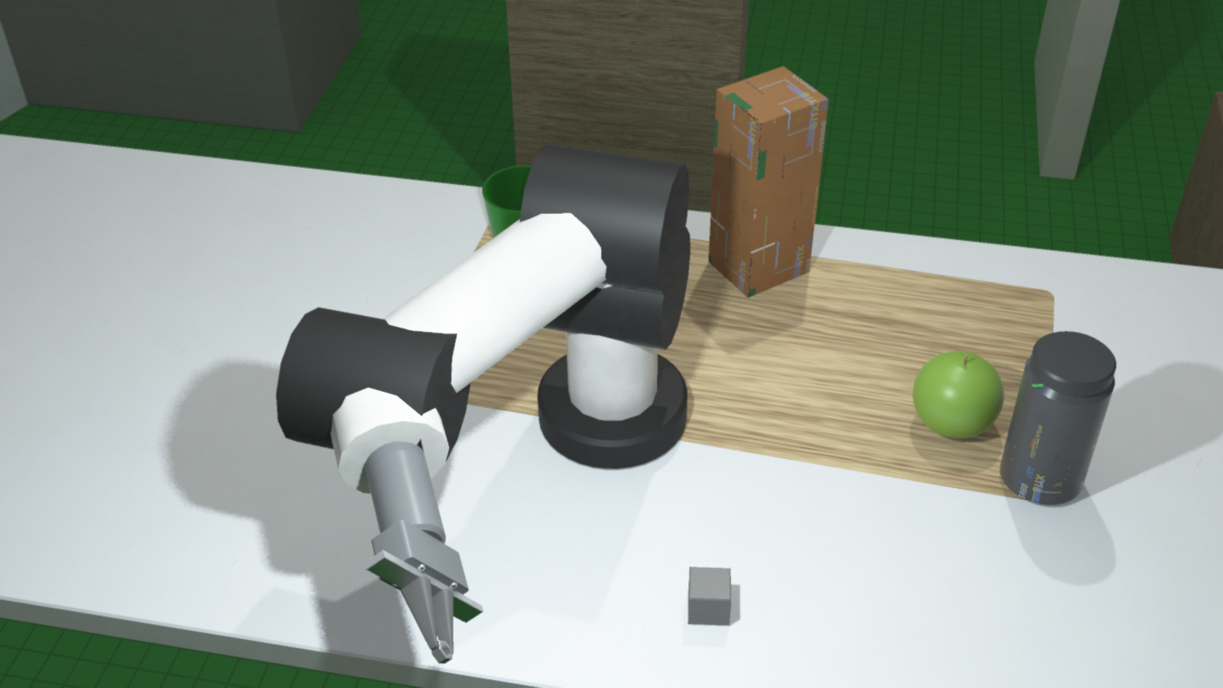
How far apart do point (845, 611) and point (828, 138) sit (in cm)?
230.3

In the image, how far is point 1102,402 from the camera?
3.703 ft

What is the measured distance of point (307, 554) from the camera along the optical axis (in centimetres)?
117.4

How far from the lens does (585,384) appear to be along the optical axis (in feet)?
4.003

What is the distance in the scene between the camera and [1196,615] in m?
1.122

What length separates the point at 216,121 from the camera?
335.6 cm

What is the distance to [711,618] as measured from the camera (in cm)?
111.1

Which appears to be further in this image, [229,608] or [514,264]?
[229,608]

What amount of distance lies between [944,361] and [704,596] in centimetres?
31.8

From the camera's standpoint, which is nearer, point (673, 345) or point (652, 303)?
point (652, 303)

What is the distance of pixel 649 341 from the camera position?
3.783ft

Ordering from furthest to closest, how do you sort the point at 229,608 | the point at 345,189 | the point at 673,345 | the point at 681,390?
the point at 345,189, the point at 673,345, the point at 681,390, the point at 229,608

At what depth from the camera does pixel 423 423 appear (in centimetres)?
98.9

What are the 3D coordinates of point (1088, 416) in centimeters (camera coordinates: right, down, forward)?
(37.9, 5.7, 113.2)

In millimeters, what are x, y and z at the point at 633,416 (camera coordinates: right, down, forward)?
(19, 64, 1242)

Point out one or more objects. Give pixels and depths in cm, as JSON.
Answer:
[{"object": "box", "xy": [765, 179], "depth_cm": 132.7}, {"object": "block", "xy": [709, 595], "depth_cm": 109.8}]

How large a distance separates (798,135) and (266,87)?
2207 millimetres

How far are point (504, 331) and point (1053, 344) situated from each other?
446mm
